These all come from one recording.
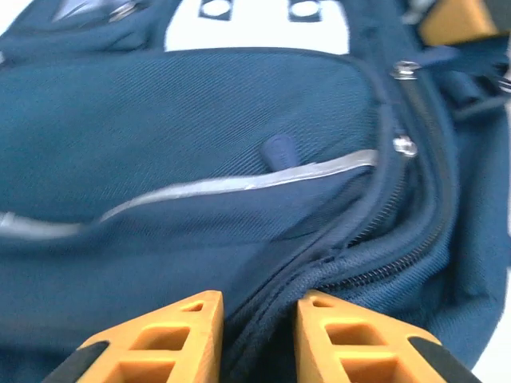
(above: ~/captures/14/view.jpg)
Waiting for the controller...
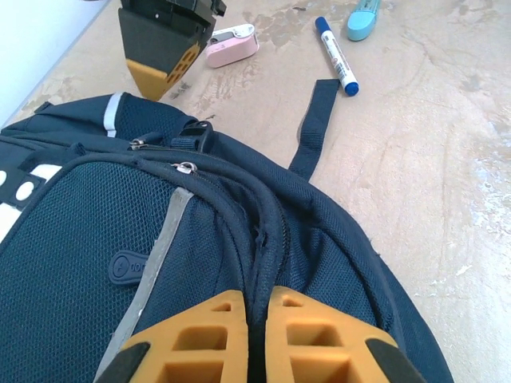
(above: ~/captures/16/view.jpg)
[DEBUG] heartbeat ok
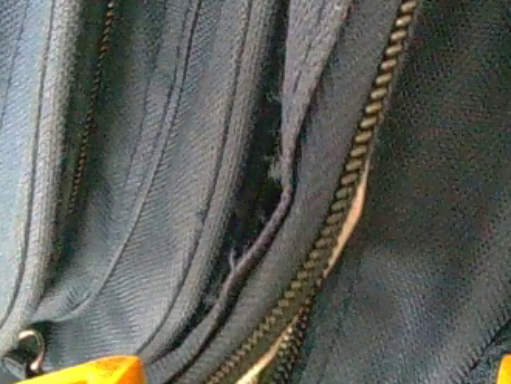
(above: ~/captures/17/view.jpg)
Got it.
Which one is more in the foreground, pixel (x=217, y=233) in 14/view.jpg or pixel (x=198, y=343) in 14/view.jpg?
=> pixel (x=198, y=343) in 14/view.jpg
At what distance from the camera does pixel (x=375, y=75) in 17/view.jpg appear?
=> 7.9 cm
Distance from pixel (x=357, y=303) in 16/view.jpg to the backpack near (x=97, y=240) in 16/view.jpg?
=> 11.1 cm
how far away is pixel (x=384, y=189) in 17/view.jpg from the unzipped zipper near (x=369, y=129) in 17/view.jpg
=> 1.8 cm
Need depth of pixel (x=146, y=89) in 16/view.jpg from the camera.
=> 24.9 cm
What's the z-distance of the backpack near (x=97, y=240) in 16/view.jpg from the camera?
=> 13.8 cm
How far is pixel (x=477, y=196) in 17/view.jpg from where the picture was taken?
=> 9.5 cm
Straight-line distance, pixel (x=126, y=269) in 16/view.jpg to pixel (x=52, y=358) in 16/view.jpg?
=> 4.6 cm
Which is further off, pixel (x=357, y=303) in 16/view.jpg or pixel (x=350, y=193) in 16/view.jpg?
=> pixel (x=350, y=193) in 16/view.jpg
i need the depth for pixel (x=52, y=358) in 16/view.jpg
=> 12.5 cm
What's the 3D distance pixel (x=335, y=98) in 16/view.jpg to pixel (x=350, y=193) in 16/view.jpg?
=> 10.7 cm
